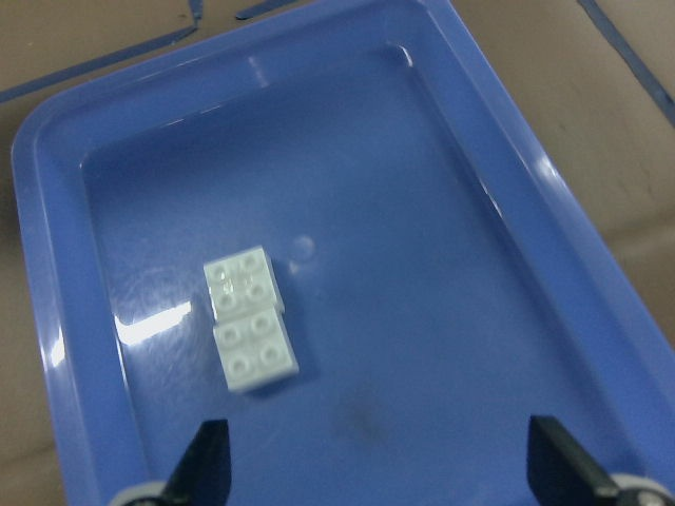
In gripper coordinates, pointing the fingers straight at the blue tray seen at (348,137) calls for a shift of 0.3in to the left and 4.4in up.
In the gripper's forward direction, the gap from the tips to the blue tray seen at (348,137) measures 5.8in.
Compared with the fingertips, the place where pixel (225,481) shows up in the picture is lower.
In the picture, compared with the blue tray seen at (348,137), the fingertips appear lower.
